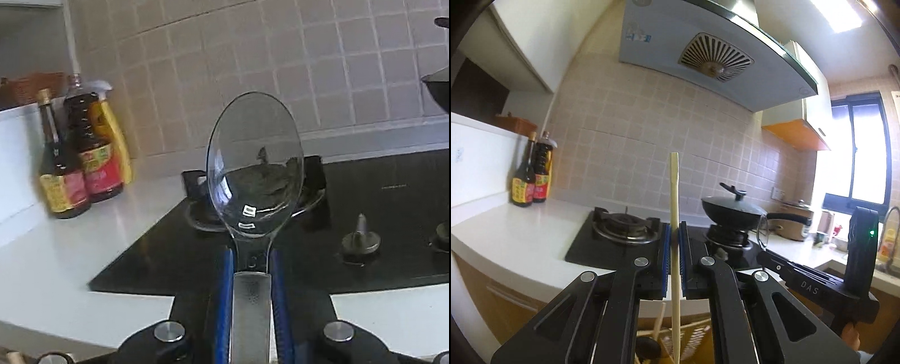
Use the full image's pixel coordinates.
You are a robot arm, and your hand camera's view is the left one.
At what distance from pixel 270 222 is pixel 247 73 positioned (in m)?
0.713

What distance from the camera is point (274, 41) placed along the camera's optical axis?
29.89 inches

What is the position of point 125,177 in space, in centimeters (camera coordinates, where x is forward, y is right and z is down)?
(91.2, -24.4, -1.0)

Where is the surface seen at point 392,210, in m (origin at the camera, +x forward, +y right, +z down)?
(0.440, 0.210, 0.037)

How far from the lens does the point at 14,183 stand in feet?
2.332

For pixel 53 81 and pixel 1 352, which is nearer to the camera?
pixel 1 352

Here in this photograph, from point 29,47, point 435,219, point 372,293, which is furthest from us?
point 29,47

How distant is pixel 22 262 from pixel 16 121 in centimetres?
33.8

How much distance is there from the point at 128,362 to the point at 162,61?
858 mm

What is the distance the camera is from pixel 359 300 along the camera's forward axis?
0.300m

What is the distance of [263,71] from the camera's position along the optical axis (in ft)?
2.584

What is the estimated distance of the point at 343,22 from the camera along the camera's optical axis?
698 millimetres

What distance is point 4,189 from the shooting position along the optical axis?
685 mm

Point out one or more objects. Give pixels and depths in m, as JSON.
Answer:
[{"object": "black gas hob", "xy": [408, 212], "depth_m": 0.421}, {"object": "metal spoon", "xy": [255, 157], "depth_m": 0.148}]

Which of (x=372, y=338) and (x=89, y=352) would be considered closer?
(x=372, y=338)

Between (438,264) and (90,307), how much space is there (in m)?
0.366

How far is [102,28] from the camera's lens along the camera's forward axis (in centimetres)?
87.6

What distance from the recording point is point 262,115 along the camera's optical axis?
6.02 inches
